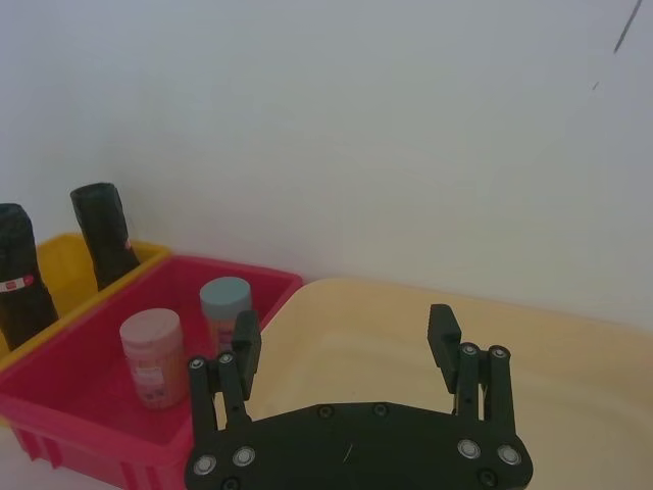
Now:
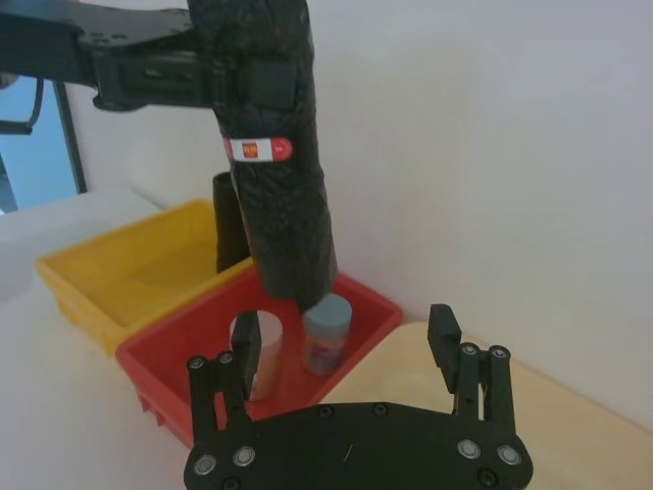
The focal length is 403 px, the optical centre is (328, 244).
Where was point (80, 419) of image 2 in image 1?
out of view
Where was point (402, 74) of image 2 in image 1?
[238, 47]
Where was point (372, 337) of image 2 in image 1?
[275, 304]
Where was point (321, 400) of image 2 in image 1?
hidden
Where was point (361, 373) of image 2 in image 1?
[270, 337]
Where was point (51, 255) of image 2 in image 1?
out of view
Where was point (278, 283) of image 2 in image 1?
moved
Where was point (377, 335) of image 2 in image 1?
[279, 302]
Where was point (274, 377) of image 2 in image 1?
[184, 372]
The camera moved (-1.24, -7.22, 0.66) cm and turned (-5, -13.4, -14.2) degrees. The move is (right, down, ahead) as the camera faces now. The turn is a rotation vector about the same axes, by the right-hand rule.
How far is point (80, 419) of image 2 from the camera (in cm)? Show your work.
In image 1: out of view, so can't triangulate
Depth by eye ~ 37.0 cm
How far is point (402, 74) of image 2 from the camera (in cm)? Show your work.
In image 1: (238, 47)
Lens distortion: small
Without the rotation = (238, 47) rotated by (5, 13.4, 14.2) degrees = (388, -1)
Parallax in y = -1 - 74 = -75 px
Pixels from centre = -1 - 244 = -245 px
Depth = (focal length * move down - pixels from centre * move ahead) / parallax = (403 * (-7.22) - (-245) * 0.66) / (-75) = (-2909.66 - (-161.7)) / (-75) = -2747.96 / (-75) = 36.6 cm
